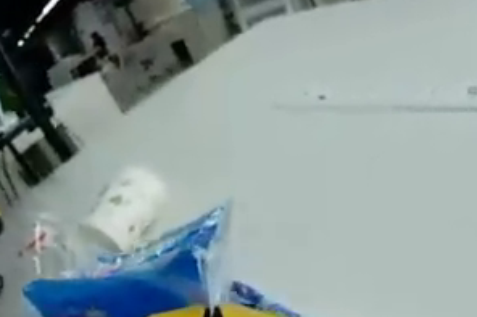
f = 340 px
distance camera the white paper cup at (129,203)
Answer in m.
0.322

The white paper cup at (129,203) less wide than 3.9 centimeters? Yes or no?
no

